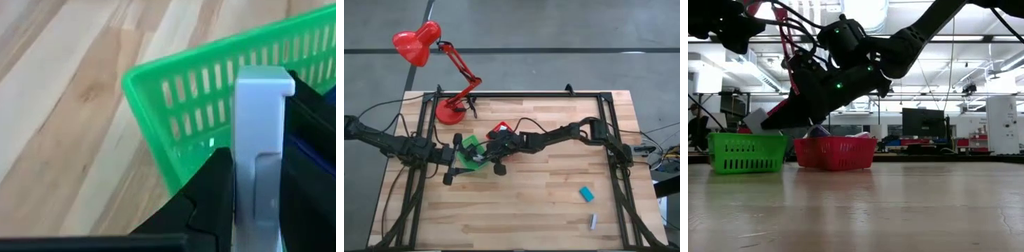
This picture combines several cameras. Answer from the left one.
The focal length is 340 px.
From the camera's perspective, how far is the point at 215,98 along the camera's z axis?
17.8 centimetres

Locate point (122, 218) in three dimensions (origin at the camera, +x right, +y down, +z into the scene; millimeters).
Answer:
(-21, 46, 179)

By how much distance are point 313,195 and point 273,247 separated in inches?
1.52

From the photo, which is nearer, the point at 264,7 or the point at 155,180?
the point at 155,180

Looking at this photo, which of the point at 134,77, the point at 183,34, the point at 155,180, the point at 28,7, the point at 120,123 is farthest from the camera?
the point at 28,7

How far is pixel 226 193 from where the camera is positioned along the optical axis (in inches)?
2.97

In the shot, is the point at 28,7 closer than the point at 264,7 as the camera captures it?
No

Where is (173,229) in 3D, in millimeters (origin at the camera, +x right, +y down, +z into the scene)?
(1, 18, 62)

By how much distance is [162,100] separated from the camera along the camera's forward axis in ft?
0.537

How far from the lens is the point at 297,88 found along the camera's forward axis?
16.6cm

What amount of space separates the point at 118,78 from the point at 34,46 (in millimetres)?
77

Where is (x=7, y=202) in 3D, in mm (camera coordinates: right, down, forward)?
(-80, 39, 195)

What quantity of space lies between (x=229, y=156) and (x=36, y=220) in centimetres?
12.6

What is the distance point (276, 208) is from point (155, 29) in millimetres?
203

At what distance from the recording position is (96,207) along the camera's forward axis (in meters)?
0.185

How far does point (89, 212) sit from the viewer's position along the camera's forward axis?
184 millimetres

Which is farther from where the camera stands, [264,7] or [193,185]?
[264,7]

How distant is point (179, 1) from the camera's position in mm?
291

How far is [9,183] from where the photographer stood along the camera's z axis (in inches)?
7.93

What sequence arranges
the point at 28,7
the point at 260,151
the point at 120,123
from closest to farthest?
the point at 260,151, the point at 120,123, the point at 28,7

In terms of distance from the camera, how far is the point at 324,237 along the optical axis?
0.201 ft

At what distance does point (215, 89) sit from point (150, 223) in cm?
11.7

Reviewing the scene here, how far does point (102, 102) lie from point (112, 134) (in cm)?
2.7
